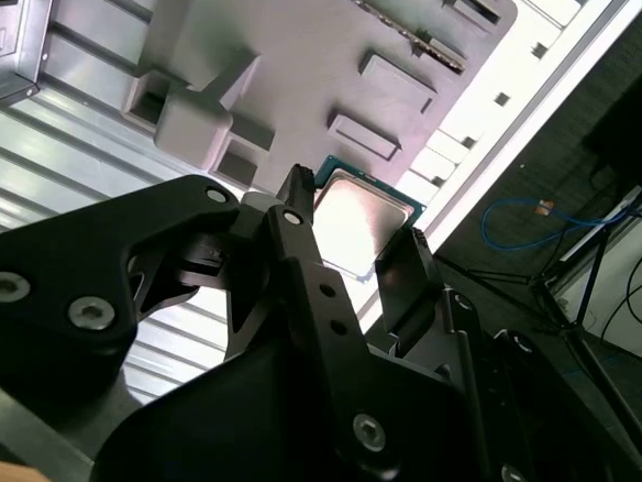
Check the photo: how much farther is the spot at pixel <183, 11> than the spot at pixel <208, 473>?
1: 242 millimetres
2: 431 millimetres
1
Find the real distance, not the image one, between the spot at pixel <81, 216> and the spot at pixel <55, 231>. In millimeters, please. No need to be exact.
7 millimetres.
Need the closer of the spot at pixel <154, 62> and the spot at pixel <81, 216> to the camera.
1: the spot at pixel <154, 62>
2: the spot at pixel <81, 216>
2
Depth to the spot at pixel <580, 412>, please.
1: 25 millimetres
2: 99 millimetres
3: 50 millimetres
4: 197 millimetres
2
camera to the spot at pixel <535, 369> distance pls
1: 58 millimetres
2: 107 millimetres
2
